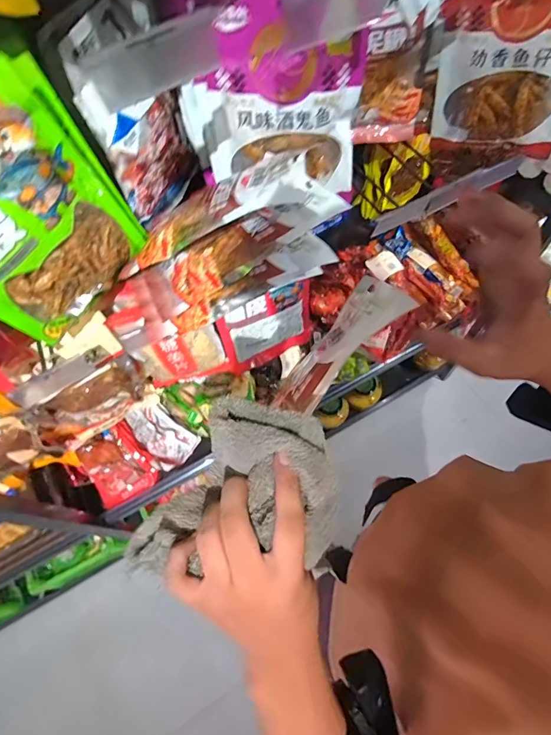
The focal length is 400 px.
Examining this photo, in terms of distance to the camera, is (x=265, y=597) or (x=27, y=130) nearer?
(x=265, y=597)

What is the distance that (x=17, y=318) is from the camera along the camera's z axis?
1.536 ft

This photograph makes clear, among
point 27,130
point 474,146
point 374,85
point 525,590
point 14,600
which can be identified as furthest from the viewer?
point 14,600

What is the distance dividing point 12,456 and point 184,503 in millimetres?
528

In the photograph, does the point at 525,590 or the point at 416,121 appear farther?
the point at 416,121

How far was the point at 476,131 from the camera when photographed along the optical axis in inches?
24.47

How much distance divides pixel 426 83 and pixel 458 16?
8.9 centimetres

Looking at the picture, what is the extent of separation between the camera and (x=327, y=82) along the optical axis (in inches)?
17.84

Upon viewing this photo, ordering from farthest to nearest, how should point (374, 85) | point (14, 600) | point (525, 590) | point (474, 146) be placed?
point (14, 600) > point (474, 146) > point (374, 85) > point (525, 590)

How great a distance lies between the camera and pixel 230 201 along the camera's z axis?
0.442 metres

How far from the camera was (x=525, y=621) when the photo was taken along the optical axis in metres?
0.234

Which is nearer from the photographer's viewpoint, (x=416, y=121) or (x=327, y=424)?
(x=416, y=121)

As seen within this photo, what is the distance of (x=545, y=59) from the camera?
0.515 meters

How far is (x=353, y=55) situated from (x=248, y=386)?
26.39 inches

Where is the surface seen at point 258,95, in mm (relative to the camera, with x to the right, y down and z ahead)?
(-20, -329, 469)

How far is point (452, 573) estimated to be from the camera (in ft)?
1.004

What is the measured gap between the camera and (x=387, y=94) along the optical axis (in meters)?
0.597

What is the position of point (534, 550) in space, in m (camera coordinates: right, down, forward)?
(0.167, 0.117, 0.257)

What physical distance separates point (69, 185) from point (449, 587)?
1.682 feet

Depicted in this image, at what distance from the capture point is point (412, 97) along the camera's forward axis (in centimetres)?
60.9

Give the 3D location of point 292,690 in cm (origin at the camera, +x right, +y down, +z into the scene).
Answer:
(1.2, 22.1, 28.5)

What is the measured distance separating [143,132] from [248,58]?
16.1 cm

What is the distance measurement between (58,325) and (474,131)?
2.263 feet
